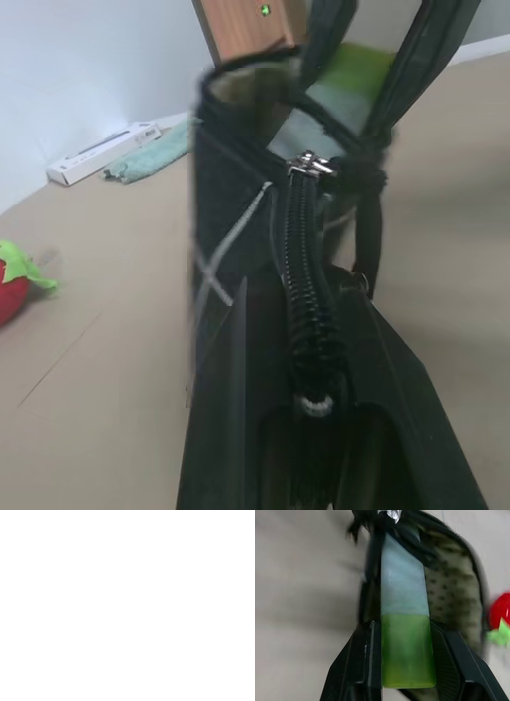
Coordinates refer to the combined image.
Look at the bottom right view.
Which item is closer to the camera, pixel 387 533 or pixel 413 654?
pixel 413 654

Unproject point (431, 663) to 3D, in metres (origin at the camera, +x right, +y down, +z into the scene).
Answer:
(0.022, 0.027, 0.083)

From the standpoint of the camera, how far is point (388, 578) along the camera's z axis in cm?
10.5

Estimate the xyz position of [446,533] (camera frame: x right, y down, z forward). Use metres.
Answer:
(0.043, -0.048, 0.122)

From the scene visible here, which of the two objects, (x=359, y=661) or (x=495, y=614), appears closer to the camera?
(x=359, y=661)

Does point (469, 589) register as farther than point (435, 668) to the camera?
Yes

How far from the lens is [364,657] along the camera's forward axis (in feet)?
0.22

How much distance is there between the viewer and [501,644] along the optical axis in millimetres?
332

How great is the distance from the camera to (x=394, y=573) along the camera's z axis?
106mm

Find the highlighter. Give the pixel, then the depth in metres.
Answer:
[405, 630], 0.091 metres

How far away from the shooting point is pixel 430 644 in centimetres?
8.7

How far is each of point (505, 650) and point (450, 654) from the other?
388 millimetres

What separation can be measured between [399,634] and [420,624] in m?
0.01

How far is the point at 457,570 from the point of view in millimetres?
124

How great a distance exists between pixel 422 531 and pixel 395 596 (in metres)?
0.06

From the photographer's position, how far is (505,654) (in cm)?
36.6

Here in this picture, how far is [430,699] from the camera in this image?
8.5cm
